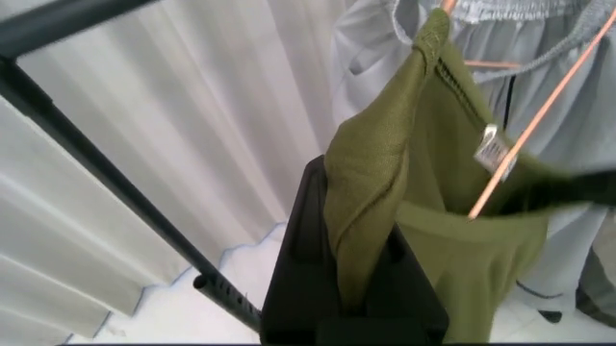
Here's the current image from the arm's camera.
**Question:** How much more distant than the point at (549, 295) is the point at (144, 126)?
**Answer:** 28 cm

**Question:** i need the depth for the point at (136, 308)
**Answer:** 139 cm

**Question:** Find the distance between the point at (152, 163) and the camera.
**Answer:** 103 cm

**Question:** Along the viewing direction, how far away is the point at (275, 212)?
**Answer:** 140 cm

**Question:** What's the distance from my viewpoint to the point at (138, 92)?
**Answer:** 87 cm

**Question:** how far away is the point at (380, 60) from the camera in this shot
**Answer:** 47 cm

